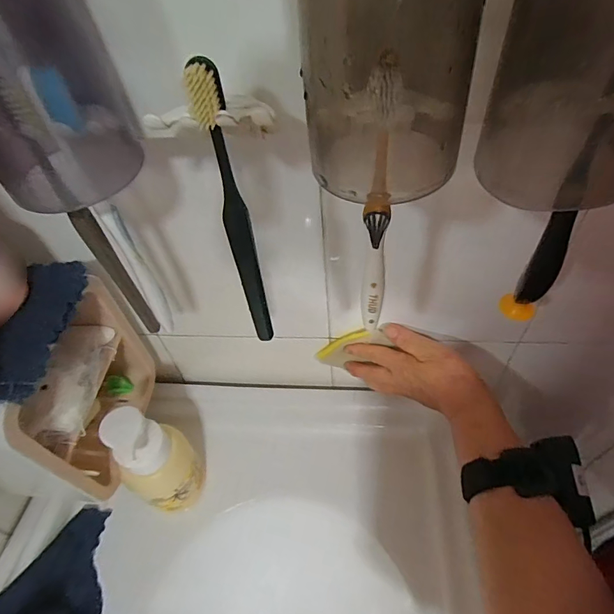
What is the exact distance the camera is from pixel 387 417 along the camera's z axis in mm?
502

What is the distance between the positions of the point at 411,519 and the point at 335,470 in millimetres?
94

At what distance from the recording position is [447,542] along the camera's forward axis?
0.423 meters

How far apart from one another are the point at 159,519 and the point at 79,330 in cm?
22.8

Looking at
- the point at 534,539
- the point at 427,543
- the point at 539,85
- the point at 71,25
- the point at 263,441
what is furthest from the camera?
the point at 263,441

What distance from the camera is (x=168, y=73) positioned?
21.9 cm

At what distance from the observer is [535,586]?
10.97 inches

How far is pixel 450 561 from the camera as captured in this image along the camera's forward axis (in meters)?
0.411

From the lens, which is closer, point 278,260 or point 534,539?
point 534,539

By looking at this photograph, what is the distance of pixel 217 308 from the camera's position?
1.447ft

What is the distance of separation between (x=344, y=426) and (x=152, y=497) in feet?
0.727

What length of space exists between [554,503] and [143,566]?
1.313 feet

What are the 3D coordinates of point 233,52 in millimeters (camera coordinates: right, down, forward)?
(-37, -128, 209)

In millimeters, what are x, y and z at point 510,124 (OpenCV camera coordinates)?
(91, -82, 187)

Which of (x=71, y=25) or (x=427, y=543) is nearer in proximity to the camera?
(x=71, y=25)

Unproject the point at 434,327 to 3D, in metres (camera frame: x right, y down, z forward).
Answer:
(0.133, 0.022, 0.437)

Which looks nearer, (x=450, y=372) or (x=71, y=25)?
(x=71, y=25)

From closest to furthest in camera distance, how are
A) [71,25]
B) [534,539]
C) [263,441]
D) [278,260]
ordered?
1. [71,25]
2. [534,539]
3. [278,260]
4. [263,441]

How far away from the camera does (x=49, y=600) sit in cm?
38.8

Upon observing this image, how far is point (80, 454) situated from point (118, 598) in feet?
0.484

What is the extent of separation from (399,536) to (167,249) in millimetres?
370

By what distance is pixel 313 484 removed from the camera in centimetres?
47.1

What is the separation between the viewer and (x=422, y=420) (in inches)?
19.54
